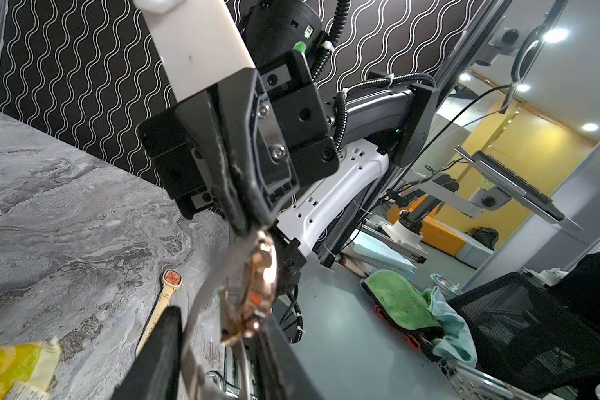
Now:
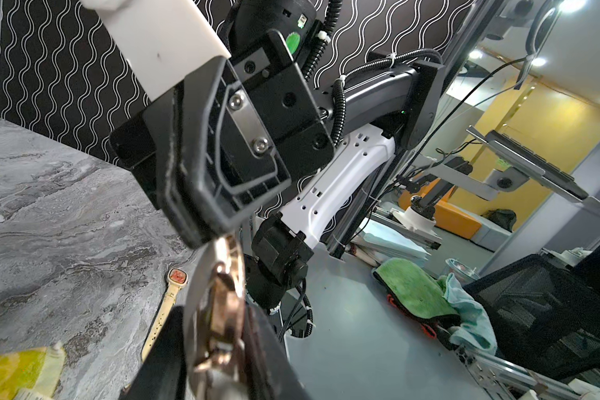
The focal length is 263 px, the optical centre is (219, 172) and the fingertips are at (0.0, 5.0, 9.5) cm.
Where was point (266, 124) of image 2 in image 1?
[283, 133]
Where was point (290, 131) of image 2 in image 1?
[302, 142]
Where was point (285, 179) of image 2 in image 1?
[296, 185]
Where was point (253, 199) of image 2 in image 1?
[277, 200]
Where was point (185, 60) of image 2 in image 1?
[217, 67]
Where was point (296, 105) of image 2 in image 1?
[310, 119]
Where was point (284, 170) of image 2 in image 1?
[295, 177]
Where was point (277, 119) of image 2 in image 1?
[292, 130]
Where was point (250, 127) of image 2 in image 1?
[270, 135]
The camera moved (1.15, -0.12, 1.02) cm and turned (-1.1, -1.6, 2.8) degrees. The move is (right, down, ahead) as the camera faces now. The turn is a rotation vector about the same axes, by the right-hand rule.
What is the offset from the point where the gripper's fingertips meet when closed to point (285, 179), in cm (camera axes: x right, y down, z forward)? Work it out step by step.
In image 1: (296, 185)
Lens distortion: small
With the camera's turn undone = (296, 185) rotated by (1.1, 1.6, -2.8) degrees = (304, 176)
Shift in x = 304 - 285 = 19 px
Pixels from centre = 304 - 219 = 85 px
Depth = (focal length * move right - pixels from centre * move ahead) / shift = (263 * 1.15 - 85 * 1.02) / 19 = (302.45 - 86.7) / 19 = 215.75 / 19 = 11.4 cm
Right of the camera = (x - centre x) * depth / focal length = (285 - 219) * 11.4 / 263 = 2.9 cm
Down from the camera = (y - centre y) * depth / focal length = (179 - 172) * 11.4 / 263 = 0.3 cm
From the fingertips = (right, down, depth) - fingertips = (2.9, 0.3, 11.4) - (0.0, 5.0, 9.5) = (2.9, -4.7, 1.9) cm
Would closing now pinch that exact spot? no
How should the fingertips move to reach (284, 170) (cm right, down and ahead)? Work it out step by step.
In image 1: (295, 177)
Lens distortion: small
With the camera's turn undone = (295, 177) rotated by (1.1, 1.6, -2.8) degrees = (303, 168)
Shift in x = 303 - 284 = 19 px
Pixels from centre = 303 - 219 = 84 px
Depth = (focal length * move right - pixels from centre * move ahead) / shift = (263 * 1.15 - 84 * 1.02) / 19 = (302.45 - 85.68) / 19 = 216.77 / 19 = 11.4 cm
Right of the camera = (x - centre x) * depth / focal length = (284 - 219) * 11.4 / 263 = 2.8 cm
Down from the camera = (y - centre y) * depth / focal length = (170 - 172) * 11.4 / 263 = -0.1 cm
From the fingertips = (right, down, depth) - fingertips = (2.8, -0.1, 11.4) - (0.0, 5.0, 9.5) = (2.8, -5.1, 1.9) cm
Would closing now pinch that exact spot? no
